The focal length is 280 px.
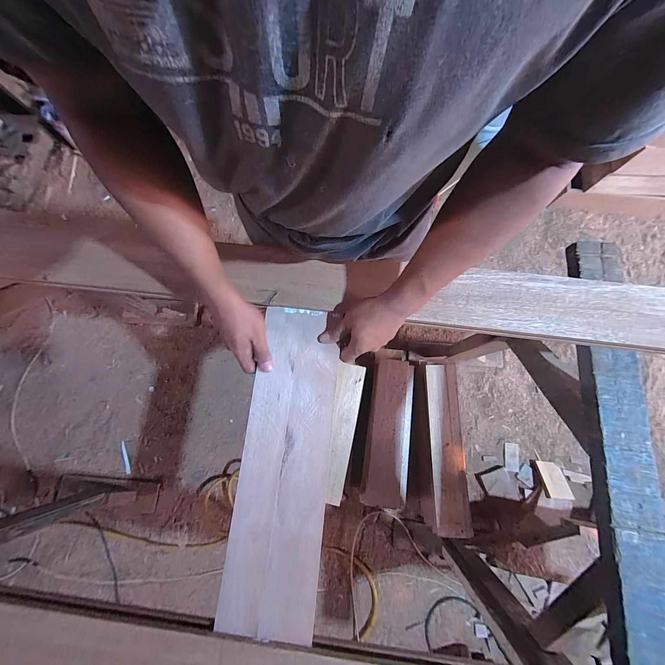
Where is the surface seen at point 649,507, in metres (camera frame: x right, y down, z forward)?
(0.466, 0.258, 0.416)

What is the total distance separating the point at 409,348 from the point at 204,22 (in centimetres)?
120.8

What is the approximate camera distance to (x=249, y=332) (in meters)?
0.440

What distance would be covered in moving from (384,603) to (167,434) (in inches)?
40.73

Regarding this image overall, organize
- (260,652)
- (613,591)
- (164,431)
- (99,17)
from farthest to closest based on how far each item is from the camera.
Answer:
1. (164,431)
2. (613,591)
3. (260,652)
4. (99,17)

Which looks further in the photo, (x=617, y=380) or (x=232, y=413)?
(x=232, y=413)

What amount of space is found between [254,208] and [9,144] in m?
1.929

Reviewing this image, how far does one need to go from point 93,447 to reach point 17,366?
22.30 inches

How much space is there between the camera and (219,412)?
1.221 metres

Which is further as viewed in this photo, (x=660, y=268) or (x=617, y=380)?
(x=660, y=268)

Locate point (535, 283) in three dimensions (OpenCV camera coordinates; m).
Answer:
(0.355, -0.085, 0.493)

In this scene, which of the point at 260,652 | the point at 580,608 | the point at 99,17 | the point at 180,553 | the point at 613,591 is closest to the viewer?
the point at 99,17

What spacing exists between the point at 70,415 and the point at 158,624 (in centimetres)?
121.1

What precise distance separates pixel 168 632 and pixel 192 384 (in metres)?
0.967

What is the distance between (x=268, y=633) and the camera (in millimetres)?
374

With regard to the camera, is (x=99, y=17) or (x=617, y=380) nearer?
(x=99, y=17)

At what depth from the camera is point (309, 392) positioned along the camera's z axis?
0.465 meters

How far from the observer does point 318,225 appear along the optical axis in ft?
1.062

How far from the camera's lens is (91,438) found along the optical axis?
3.871 ft

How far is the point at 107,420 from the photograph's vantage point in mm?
1217

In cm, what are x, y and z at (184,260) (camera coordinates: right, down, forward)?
(-20.2, -9.8, 38.5)

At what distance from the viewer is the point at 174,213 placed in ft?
1.219

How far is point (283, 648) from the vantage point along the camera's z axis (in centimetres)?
36.6
